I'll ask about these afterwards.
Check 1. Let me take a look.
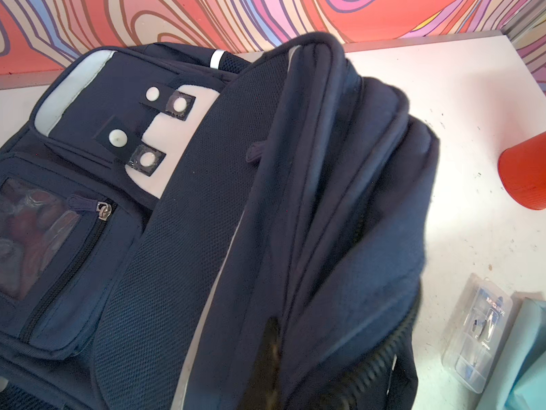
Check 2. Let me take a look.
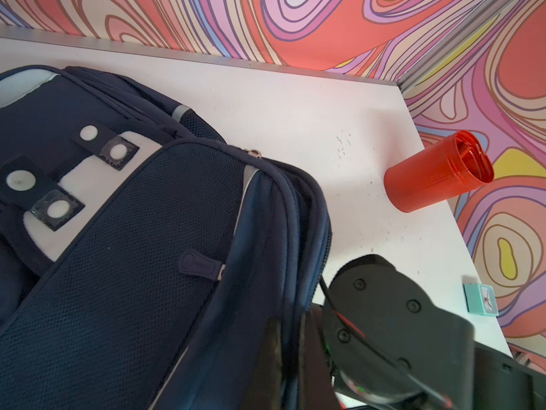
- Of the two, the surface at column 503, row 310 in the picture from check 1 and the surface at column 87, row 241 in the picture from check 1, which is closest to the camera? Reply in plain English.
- The surface at column 87, row 241 in the picture from check 1, it seems.
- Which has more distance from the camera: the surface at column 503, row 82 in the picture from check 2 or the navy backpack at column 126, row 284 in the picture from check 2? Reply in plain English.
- It's the surface at column 503, row 82 in the picture from check 2.
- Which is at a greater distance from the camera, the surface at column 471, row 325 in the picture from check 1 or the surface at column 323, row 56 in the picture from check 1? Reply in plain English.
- The surface at column 471, row 325 in the picture from check 1 is the more distant one.
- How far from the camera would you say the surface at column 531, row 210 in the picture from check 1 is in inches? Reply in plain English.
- Depth: 14.3 inches.
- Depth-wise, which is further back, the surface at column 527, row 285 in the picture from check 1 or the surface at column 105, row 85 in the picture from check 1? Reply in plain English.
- The surface at column 527, row 285 in the picture from check 1, it's more distant.
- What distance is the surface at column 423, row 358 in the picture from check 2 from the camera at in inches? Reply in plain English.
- Estimated at 4.2 inches.
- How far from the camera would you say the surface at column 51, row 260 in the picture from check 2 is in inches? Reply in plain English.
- Somewhere near 8.5 inches.
